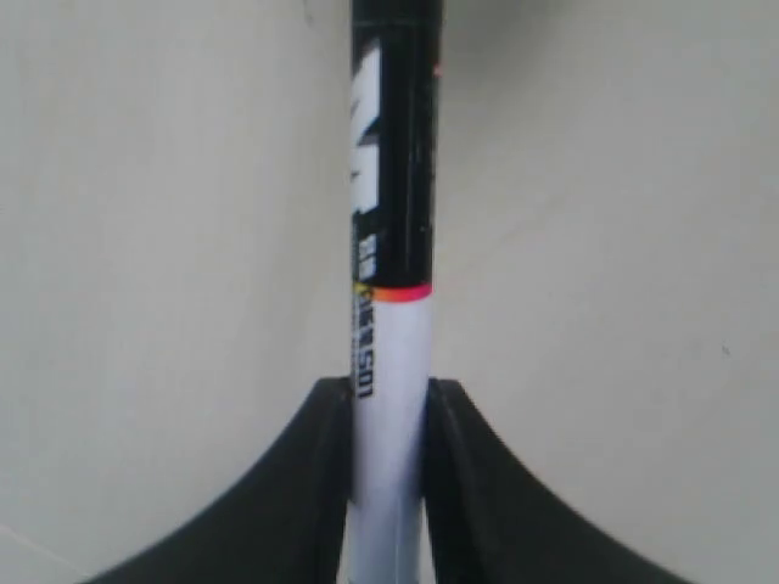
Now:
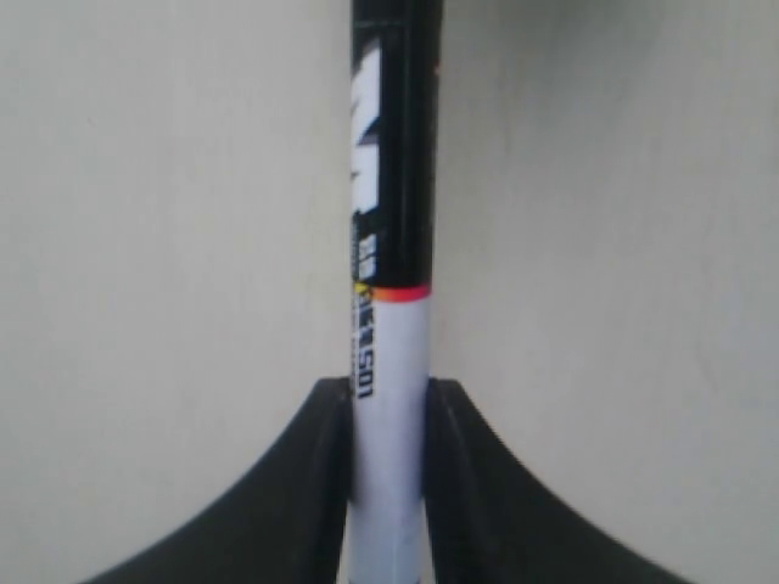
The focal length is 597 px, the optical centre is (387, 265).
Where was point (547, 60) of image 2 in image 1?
out of view
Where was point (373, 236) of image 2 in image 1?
moved
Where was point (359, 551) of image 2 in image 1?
moved
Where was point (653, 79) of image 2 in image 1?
out of view
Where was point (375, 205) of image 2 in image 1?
moved
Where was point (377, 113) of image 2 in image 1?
moved
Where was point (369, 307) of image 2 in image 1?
moved
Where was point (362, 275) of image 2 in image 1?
moved
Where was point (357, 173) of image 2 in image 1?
moved
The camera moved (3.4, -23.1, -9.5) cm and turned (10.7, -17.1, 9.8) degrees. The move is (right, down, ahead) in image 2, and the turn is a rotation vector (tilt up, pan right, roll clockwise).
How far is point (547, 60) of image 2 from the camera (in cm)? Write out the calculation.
Same point in image 1: out of view, so can't triangulate
Depth: about 12.8 cm
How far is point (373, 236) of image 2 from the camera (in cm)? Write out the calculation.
Same point in image 1: it moved, so can't triangulate
Depth: about 9.2 cm
